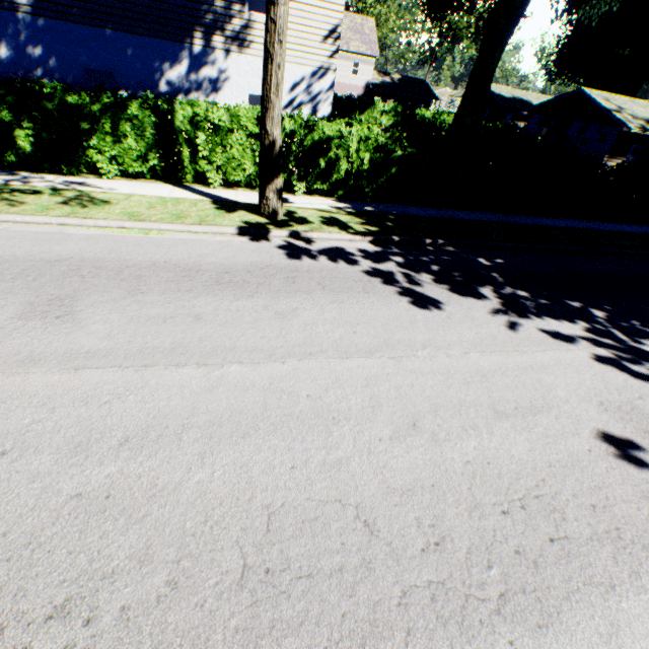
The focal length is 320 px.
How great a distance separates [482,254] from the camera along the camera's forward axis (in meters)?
8.99

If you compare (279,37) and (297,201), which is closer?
(279,37)

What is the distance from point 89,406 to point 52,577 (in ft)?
5.24

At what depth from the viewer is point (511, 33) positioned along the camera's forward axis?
60.5ft

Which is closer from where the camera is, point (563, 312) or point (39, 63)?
point (563, 312)

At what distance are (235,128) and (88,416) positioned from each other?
8778mm

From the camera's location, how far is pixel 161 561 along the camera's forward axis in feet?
8.30

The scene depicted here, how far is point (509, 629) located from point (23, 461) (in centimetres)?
434

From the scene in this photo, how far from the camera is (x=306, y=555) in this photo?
8.86 feet

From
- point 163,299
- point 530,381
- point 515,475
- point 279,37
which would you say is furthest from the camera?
point 279,37

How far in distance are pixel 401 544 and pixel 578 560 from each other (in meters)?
1.67

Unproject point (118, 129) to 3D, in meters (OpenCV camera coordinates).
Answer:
(-5.56, -5.26, 8.74)

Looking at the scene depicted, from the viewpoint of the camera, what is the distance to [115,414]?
348 cm

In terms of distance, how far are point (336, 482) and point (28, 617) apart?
2.39m

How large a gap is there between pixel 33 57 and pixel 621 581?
55.2 ft

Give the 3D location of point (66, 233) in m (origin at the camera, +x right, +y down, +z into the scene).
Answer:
(-5.23, -1.84, 6.57)

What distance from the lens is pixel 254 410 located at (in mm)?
3771

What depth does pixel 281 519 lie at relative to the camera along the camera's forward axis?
288 centimetres

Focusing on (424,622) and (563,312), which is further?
(563,312)

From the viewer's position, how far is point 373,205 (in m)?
10.9

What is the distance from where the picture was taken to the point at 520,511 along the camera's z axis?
10.7 ft

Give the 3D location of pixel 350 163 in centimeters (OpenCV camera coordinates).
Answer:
(83, -519, 1047)

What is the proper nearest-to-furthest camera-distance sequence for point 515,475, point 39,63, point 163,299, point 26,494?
point 26,494 < point 515,475 < point 163,299 < point 39,63
